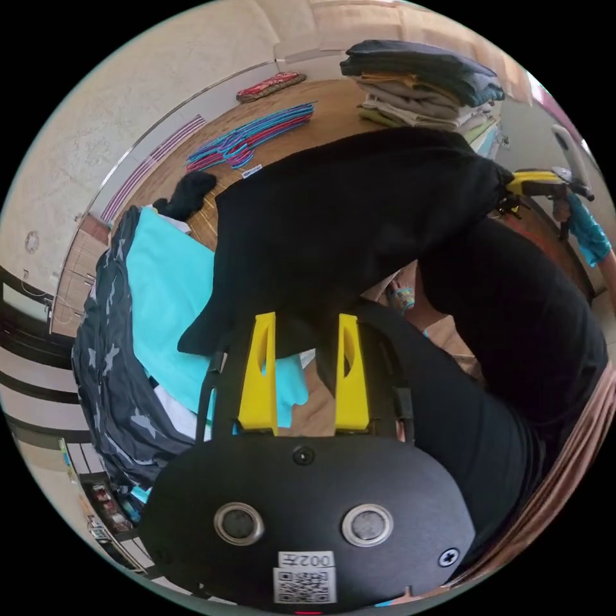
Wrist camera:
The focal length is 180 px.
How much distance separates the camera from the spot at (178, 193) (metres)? Roughly 0.340m.
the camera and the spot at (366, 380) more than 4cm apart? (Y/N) Y.
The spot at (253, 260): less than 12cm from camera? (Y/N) N.
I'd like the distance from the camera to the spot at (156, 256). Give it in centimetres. 25.9cm, roughly.
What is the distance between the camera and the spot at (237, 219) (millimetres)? Its depth is about 287mm.
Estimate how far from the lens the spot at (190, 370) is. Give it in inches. It's about 7.2in away.
